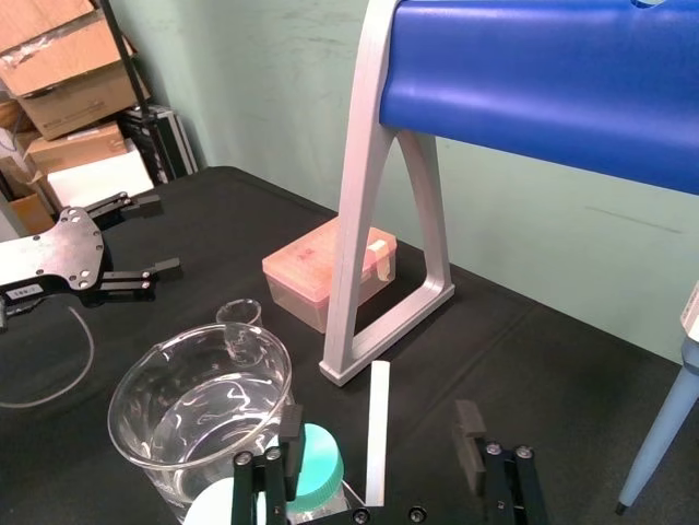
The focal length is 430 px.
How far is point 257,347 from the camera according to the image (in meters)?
0.263

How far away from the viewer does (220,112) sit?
4.331ft

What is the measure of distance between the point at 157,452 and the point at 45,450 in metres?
0.179

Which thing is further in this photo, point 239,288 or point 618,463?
point 239,288

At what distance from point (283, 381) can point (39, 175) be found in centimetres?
160.8

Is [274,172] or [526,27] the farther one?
[274,172]

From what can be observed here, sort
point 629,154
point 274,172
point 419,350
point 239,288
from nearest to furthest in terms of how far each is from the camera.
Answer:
point 629,154, point 419,350, point 239,288, point 274,172

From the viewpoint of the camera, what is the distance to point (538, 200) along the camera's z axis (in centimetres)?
66.4

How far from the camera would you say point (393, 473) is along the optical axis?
0.984 feet

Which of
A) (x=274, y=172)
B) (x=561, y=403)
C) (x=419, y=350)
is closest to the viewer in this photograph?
(x=561, y=403)

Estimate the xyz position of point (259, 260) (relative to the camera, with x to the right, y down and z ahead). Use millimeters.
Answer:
(-115, -10, 525)

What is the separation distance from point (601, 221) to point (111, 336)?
0.640 meters

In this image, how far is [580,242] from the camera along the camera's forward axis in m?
0.647

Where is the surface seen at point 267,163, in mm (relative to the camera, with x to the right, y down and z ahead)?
(-254, -311, 1262)

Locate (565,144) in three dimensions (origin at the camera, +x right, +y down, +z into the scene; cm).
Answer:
(9.9, -5.8, 20.1)

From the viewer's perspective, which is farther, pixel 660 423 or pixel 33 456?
pixel 33 456

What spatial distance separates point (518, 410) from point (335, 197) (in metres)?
0.826

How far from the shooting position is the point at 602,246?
0.625 m

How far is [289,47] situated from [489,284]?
0.746 meters

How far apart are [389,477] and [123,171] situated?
1.546 meters

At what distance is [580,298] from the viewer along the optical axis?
69.3cm

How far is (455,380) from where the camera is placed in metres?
0.359

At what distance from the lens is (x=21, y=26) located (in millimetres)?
1313
